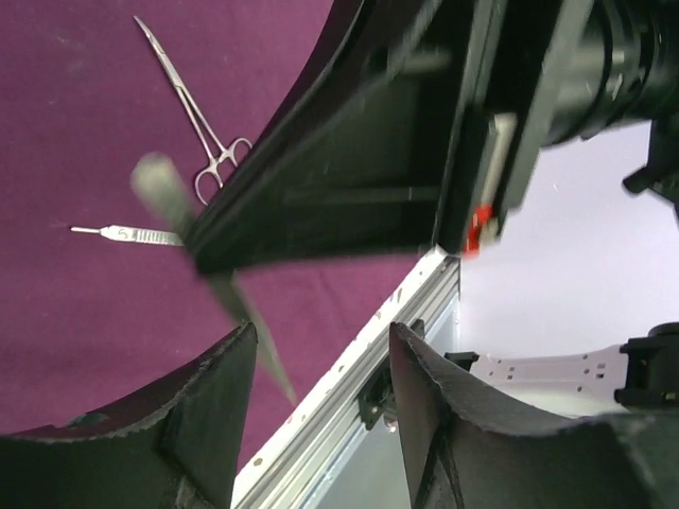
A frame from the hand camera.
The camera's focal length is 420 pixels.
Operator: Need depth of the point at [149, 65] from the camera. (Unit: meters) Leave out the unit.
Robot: 0.249
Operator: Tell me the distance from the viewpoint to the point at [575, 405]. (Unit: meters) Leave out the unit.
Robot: 0.399
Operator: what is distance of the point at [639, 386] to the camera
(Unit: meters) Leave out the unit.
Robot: 0.349
